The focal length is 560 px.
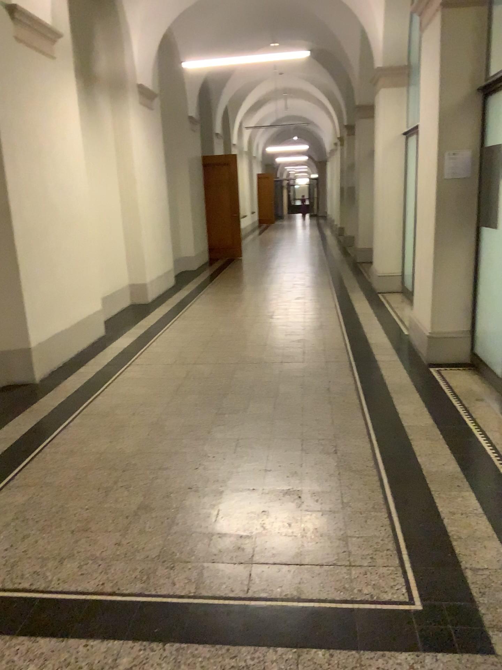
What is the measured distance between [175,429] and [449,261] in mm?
2658

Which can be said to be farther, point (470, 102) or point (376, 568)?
point (470, 102)

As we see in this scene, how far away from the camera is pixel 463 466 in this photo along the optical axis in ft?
9.88

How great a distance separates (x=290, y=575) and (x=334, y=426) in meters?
1.48

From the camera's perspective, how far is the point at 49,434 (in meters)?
3.68

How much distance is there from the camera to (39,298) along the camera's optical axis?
4.87 meters

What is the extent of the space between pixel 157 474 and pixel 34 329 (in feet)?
7.57

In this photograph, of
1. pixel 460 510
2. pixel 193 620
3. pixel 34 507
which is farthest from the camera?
pixel 34 507

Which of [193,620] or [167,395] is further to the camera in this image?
[167,395]

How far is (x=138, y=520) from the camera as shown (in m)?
2.64

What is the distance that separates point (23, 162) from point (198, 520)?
134 inches

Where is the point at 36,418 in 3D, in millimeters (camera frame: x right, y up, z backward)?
(-1539, -612, -3977)

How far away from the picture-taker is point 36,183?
4.80 metres

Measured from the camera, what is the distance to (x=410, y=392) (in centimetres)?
413

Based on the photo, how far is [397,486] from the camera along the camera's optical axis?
283 centimetres

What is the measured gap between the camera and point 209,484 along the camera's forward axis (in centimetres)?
295

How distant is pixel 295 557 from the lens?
2.33 m

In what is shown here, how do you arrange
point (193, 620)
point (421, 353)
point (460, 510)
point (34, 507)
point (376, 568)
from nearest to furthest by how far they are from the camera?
1. point (193, 620)
2. point (376, 568)
3. point (460, 510)
4. point (34, 507)
5. point (421, 353)

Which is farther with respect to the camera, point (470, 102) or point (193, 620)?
point (470, 102)

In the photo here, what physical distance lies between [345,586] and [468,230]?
3368 mm

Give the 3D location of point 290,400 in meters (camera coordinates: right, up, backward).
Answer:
(0.28, -0.49, -4.09)

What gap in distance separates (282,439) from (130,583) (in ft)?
4.76

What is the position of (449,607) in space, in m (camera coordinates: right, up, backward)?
(0.71, -0.99, -2.01)
